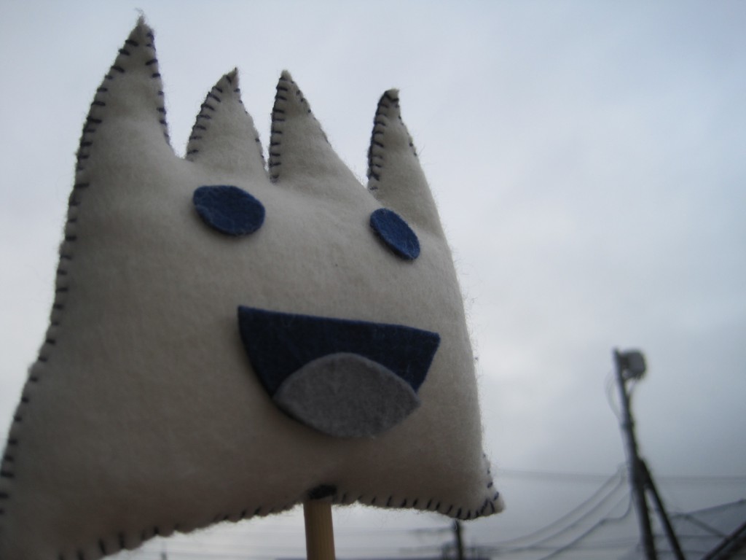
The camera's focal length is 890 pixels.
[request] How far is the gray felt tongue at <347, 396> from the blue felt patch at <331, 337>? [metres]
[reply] My estimate is 0.019 m.
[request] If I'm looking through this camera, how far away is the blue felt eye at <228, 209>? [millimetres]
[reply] I'd say 292 mm.
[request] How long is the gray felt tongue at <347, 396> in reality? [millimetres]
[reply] Approximately 46 mm.
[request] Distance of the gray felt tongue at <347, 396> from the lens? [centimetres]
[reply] Depth: 28.6 cm.
